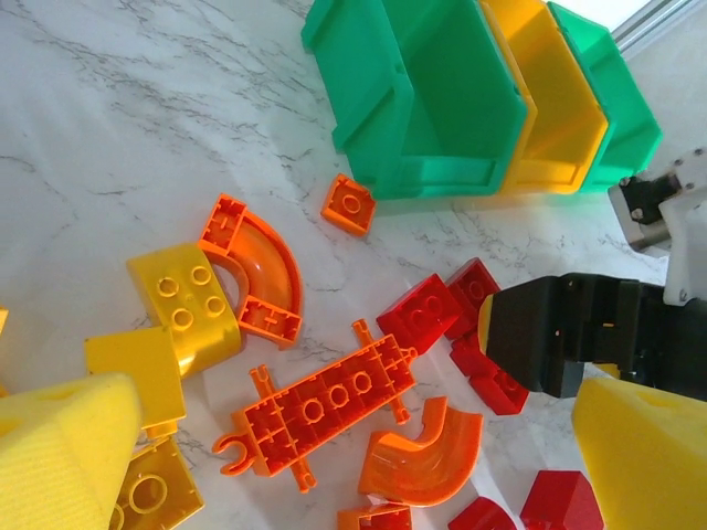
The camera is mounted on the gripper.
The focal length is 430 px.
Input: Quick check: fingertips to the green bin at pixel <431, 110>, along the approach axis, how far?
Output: Moving straight along its axis, the tool tip reaches the level of the green bin at pixel <431, 110> after 324 millimetres.
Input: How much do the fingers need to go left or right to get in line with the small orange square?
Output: For the fingers to line up with the small orange square, the hand should shift 6 millimetres to the left.
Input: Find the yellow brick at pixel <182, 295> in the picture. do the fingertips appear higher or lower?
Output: In the picture, the fingertips appear lower than the yellow brick at pixel <182, 295>.
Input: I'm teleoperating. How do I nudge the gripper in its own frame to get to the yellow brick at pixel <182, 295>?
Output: In the gripper frame, the offset from the fingertips to the yellow brick at pixel <182, 295> is 81 millimetres to the left, 38 millimetres down and 96 millimetres forward.
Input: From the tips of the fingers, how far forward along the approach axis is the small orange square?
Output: Measured along the approach axis, the fingertips are short of the small orange square by 199 millimetres.
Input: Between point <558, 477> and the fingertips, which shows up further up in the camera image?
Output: The fingertips are further up in the camera image.
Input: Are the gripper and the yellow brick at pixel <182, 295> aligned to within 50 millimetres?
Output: No.
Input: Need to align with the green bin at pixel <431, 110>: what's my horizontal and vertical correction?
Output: To point right at the green bin at pixel <431, 110>, I need to shift 62 millimetres to the right and 3 millimetres up.
